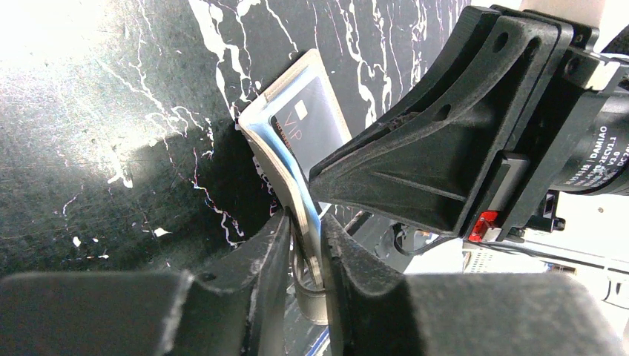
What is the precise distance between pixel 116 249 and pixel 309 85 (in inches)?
6.14

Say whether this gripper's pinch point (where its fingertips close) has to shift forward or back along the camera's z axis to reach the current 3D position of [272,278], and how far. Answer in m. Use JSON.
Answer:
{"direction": "back", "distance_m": 0.068}

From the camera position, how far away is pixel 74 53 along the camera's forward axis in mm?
118

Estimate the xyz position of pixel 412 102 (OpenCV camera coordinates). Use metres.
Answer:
(0.053, -0.040, 0.162)

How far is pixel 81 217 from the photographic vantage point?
127 millimetres

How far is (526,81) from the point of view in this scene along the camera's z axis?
11.8 centimetres

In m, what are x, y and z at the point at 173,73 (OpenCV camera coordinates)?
(-0.063, -0.050, 0.149)

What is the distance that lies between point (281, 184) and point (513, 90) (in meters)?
0.11

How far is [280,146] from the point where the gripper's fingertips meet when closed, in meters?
0.04

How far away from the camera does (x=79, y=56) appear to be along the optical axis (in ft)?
0.39

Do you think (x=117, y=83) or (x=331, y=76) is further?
(x=331, y=76)

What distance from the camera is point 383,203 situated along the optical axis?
17.4 cm

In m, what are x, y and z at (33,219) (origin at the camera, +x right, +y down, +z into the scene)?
(-0.100, 0.014, 0.115)

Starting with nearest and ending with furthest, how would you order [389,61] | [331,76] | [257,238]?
1. [257,238]
2. [331,76]
3. [389,61]

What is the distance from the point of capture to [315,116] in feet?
0.78

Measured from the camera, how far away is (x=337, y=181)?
16.9 cm

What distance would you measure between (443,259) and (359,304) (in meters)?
0.62

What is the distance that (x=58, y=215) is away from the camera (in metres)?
0.12

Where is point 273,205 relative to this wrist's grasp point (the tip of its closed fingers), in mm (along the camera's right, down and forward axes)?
(-21, -1, 65)

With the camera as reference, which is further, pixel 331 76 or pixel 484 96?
pixel 331 76

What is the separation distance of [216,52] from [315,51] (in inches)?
3.31

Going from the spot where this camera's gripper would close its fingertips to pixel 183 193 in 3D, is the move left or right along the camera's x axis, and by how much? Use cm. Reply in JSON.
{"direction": "left", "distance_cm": 6.1}

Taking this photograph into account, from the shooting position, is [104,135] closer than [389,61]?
Yes

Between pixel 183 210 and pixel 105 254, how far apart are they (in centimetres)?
3.9

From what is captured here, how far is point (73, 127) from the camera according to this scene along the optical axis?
0.396 feet

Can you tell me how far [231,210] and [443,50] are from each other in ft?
0.46

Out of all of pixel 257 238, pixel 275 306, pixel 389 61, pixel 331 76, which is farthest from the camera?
pixel 389 61
